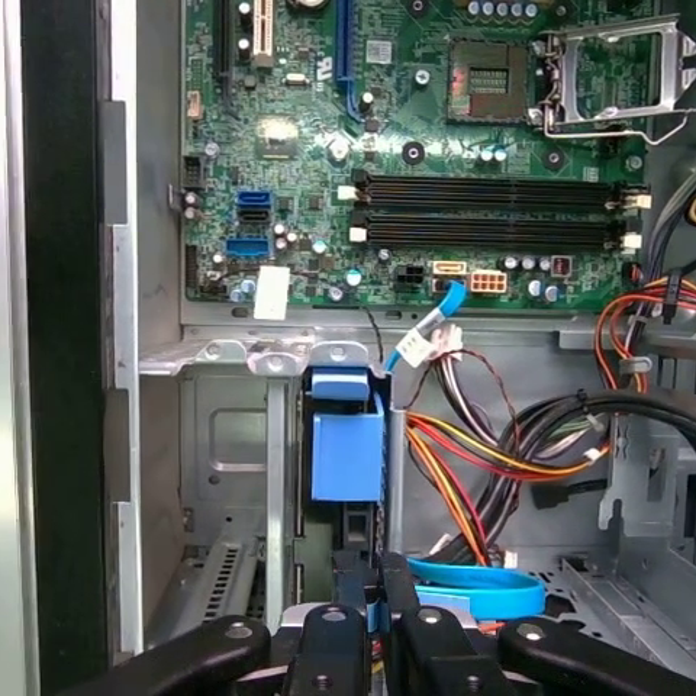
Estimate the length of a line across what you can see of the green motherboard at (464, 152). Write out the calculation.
True size ~ 24.3 cm
Edge pixels: (182, 148), (643, 156)
Apparent size = sqrt((643 - 182)**2 + (156 - 148)**2) = 461 px
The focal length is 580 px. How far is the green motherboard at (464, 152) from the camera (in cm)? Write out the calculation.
Depth = focal length * true size / apparent size = 580 * 24.3 / 461 = 30.6 cm
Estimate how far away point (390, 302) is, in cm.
30.6
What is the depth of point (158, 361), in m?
0.171
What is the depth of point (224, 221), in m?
0.298
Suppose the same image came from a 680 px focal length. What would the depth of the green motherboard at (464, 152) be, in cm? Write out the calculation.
Depth = focal length * true size / apparent size = 680 * 24.3 / 461 = 35.8 cm
